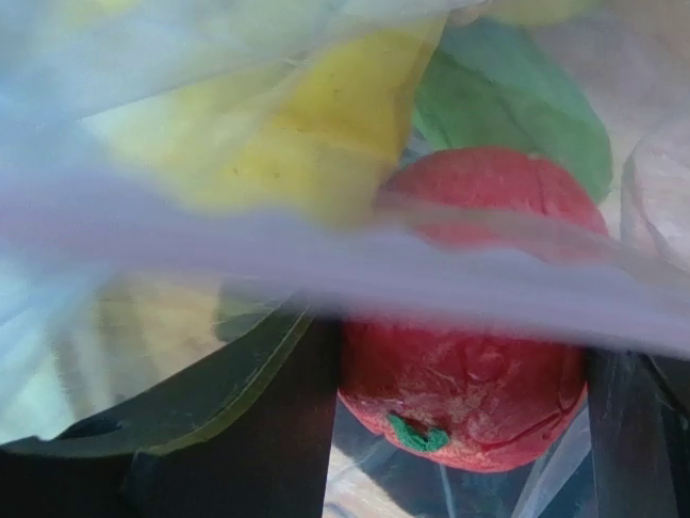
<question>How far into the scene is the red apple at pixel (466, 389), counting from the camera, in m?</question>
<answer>0.128 m</answer>
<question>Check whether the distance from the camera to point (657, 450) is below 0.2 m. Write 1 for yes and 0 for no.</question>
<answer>1</answer>
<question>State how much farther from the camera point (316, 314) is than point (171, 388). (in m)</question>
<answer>0.032 m</answer>
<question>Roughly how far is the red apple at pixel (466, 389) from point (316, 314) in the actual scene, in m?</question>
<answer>0.031 m</answer>
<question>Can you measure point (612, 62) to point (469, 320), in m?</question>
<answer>0.124 m</answer>
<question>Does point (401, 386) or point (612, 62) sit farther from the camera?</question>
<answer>point (612, 62)</answer>
